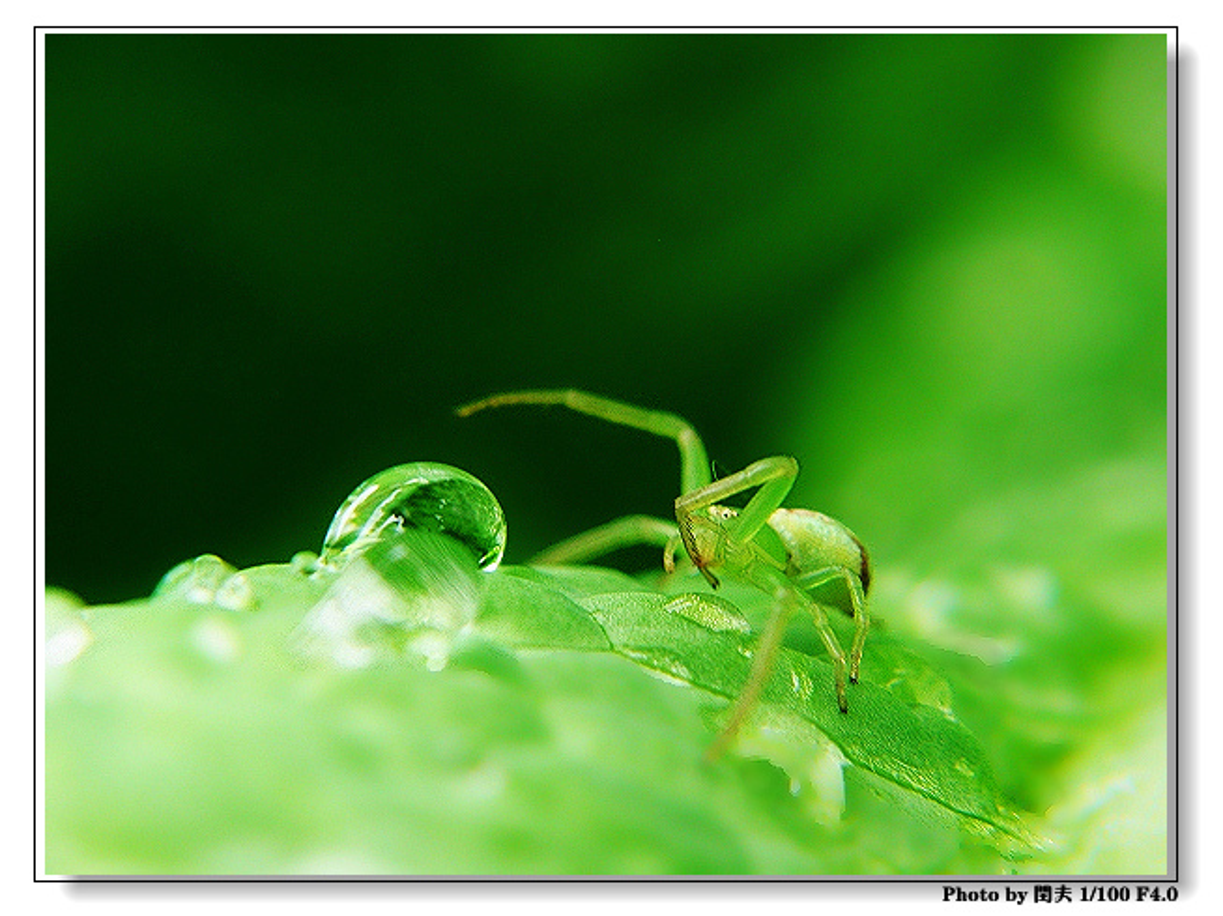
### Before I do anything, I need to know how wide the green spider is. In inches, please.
0.3 in

